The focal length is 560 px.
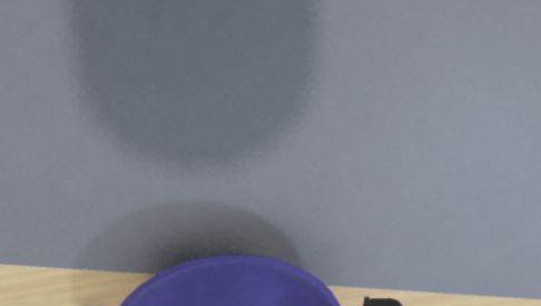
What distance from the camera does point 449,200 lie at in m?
0.234

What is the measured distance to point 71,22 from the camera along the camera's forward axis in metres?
0.173

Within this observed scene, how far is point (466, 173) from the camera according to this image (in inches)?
8.97

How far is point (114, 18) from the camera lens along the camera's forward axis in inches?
6.85

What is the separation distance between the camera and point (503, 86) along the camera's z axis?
0.683 ft

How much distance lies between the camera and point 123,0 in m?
0.171

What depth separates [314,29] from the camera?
0.610ft

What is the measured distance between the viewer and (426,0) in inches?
7.33

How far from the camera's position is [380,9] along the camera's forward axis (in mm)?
186
